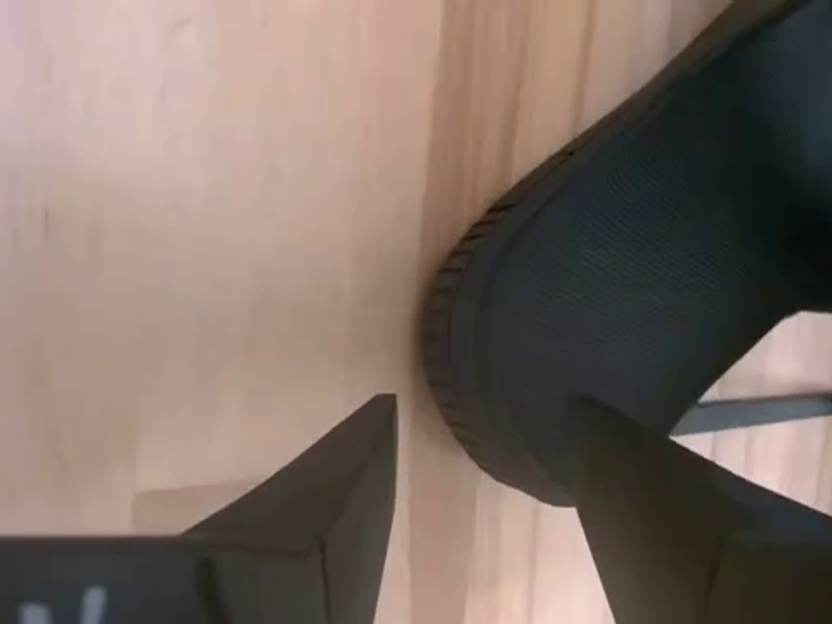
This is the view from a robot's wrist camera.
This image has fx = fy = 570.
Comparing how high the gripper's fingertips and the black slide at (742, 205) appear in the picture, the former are lower.
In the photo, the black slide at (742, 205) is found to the right of the gripper.
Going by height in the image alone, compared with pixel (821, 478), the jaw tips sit higher.
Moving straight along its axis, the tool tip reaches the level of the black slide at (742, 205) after 9.9 cm.
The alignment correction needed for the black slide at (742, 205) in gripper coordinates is 9.4 cm to the right and 2.4 cm up.
